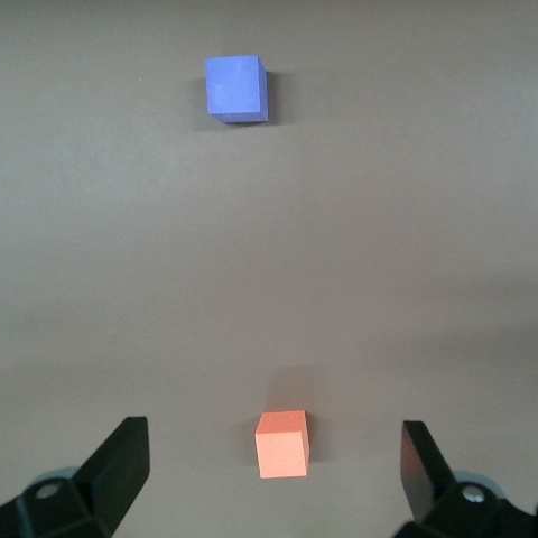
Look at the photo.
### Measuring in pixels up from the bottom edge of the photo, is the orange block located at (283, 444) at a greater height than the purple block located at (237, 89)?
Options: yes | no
no

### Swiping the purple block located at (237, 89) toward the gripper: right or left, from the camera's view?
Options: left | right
right

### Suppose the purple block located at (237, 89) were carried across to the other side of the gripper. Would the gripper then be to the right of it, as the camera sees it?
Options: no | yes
no

